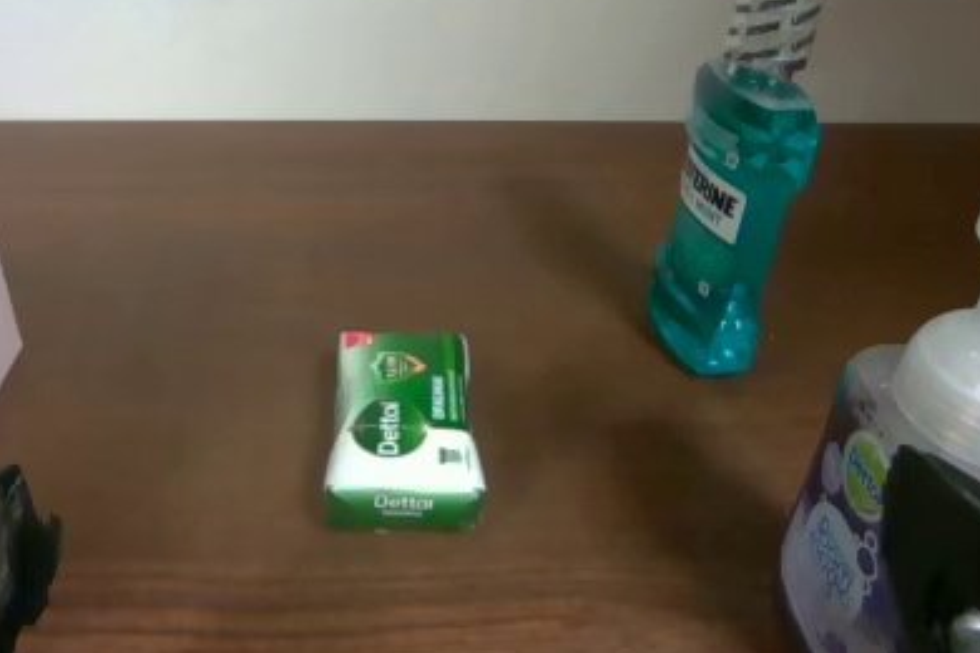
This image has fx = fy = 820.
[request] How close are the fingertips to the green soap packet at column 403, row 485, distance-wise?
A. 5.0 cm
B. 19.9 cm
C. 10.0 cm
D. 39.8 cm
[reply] B.
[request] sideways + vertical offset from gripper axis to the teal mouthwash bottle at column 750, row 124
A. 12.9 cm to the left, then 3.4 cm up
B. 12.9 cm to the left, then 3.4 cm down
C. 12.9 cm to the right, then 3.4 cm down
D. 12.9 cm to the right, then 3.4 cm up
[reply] C.
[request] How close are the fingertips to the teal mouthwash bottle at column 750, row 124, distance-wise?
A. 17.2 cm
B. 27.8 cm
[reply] B.
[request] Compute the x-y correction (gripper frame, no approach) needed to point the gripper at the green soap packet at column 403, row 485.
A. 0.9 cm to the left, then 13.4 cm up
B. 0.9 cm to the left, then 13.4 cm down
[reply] B.
